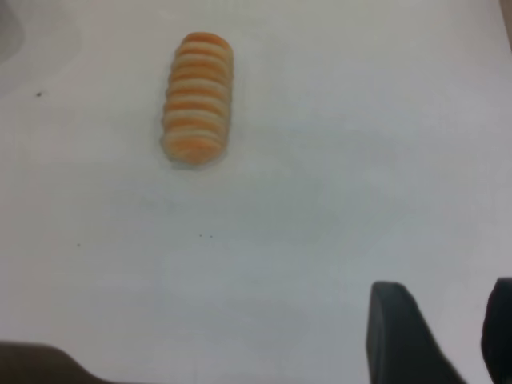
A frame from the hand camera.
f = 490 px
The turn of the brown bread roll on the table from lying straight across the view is 88 degrees.
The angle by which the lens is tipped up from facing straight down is 27 degrees.
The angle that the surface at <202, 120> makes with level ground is 5 degrees.
